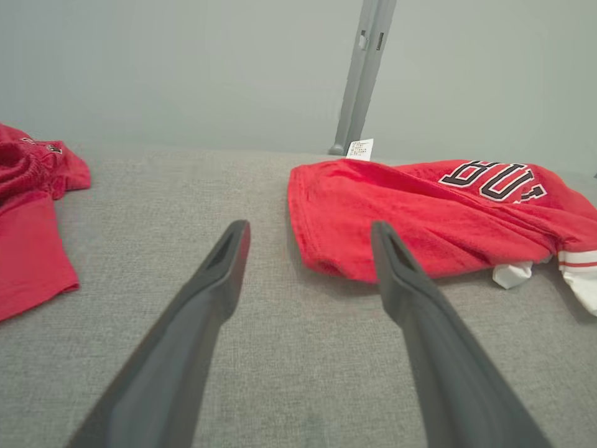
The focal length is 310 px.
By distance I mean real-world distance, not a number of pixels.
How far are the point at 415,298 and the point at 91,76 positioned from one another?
0.684 m

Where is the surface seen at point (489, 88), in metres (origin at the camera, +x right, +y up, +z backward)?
(0.444, 0.314, -0.687)

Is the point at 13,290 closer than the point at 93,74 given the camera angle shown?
Yes

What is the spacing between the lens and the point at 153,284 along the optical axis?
0.216 metres

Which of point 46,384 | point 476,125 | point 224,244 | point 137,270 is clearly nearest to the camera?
point 224,244

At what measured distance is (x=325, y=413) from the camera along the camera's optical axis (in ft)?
0.558

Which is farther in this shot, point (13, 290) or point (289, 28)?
point (289, 28)

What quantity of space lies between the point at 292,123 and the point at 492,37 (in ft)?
1.498

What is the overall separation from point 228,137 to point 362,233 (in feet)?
1.729

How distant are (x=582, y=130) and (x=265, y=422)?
1102 millimetres

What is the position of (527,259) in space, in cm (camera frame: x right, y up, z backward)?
(18.7, -2.9, -24.5)

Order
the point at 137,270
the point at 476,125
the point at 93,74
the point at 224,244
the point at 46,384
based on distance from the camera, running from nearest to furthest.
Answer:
the point at 224,244, the point at 46,384, the point at 137,270, the point at 93,74, the point at 476,125

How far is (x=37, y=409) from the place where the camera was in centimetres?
15.2

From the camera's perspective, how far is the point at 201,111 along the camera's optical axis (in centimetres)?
63.4

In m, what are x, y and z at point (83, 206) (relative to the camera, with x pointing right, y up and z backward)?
(-0.193, 0.016, -0.271)

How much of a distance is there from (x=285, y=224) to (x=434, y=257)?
12.9cm

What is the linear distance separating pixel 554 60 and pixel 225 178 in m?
0.813

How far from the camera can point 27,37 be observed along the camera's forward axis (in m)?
0.480

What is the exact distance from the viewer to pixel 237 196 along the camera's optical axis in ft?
1.009

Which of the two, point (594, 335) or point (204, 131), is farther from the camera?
point (204, 131)

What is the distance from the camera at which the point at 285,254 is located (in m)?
0.253

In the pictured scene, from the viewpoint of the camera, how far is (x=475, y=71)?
657 millimetres

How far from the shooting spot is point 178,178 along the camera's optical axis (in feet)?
1.064
